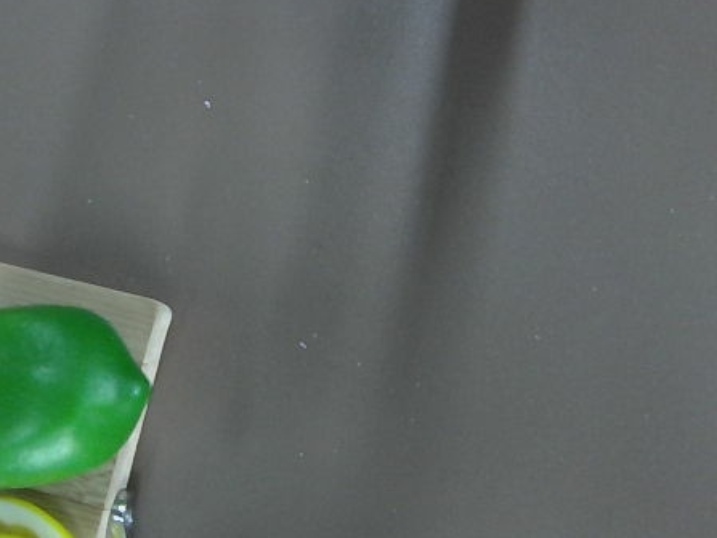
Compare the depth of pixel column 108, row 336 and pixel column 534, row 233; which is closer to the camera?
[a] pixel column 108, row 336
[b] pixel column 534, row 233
a
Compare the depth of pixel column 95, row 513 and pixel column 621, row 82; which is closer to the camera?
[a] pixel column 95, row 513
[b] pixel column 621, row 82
a
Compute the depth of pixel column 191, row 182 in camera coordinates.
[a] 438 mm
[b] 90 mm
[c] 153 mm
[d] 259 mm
d
